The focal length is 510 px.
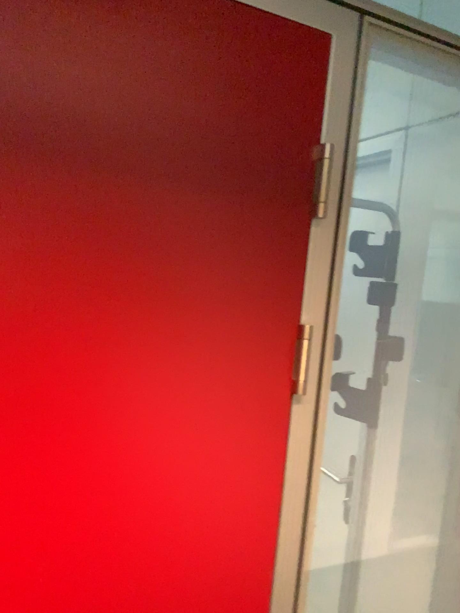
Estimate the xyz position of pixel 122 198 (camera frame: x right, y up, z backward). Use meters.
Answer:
(-0.15, 0.14, -0.72)

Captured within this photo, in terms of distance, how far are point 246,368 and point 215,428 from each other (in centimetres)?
11

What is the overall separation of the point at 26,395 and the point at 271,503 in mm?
457

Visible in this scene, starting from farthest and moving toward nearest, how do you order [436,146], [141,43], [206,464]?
[436,146], [206,464], [141,43]

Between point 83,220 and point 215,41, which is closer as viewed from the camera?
point 83,220

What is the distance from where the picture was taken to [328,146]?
2.82 ft

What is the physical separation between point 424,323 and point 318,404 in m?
0.36

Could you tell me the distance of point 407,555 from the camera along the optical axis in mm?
1139

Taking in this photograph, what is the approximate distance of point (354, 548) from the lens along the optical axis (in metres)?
1.32

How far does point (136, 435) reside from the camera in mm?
771

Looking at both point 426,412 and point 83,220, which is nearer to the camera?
point 83,220

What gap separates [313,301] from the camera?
88cm

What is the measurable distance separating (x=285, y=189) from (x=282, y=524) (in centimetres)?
59

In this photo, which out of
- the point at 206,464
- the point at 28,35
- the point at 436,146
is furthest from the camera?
the point at 436,146

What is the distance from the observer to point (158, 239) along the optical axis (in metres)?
0.75

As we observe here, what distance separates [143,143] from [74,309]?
0.84 feet

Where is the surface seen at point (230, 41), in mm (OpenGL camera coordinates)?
(1, 391, -766)

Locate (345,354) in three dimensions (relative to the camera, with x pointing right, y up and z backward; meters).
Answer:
(0.40, -0.19, -1.76)

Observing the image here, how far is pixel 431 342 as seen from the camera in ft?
3.67

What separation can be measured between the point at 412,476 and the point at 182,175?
1050 mm

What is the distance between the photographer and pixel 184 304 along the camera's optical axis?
30.7 inches

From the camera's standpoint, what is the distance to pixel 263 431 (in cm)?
87

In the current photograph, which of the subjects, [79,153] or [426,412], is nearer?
[79,153]
